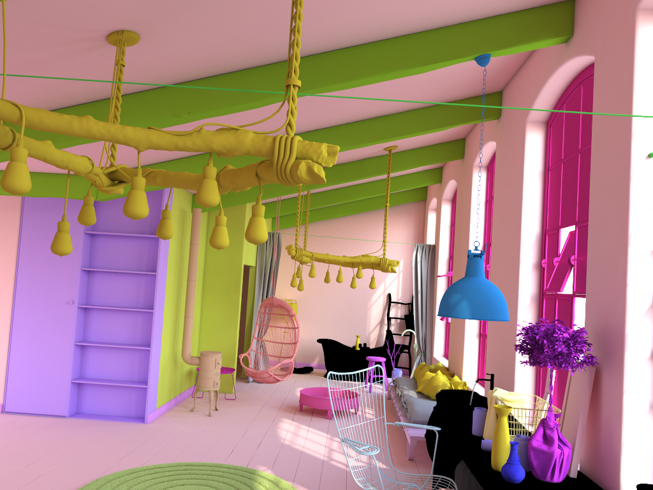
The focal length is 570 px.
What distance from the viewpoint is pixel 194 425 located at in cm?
708

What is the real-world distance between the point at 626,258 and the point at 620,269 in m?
0.08

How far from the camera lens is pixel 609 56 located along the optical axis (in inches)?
141

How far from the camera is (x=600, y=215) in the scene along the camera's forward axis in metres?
3.58

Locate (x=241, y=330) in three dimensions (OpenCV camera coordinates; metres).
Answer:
(-1.88, 1.75, 12.49)

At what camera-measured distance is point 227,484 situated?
5.03m

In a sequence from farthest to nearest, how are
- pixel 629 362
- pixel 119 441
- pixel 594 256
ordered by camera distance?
pixel 119 441 → pixel 594 256 → pixel 629 362

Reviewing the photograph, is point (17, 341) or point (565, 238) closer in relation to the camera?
point (565, 238)

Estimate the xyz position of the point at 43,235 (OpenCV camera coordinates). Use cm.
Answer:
(-359, -21, 719)

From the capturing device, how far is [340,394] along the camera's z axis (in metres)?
8.66

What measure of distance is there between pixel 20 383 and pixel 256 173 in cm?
611

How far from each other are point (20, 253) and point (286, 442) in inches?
161

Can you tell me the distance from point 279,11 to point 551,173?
295 cm

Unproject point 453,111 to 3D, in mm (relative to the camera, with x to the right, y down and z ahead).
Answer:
(1404, -1548, 6274)

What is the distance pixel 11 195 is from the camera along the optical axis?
6547 millimetres

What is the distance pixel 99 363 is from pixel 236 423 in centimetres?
193

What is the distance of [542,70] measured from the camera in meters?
4.89

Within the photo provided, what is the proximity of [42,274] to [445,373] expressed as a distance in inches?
219

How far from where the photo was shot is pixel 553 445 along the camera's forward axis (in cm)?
326

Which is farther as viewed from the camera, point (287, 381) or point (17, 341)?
point (287, 381)

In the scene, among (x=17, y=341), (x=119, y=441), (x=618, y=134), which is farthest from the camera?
(x=17, y=341)

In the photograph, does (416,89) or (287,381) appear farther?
(287,381)

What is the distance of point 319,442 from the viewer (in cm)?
669
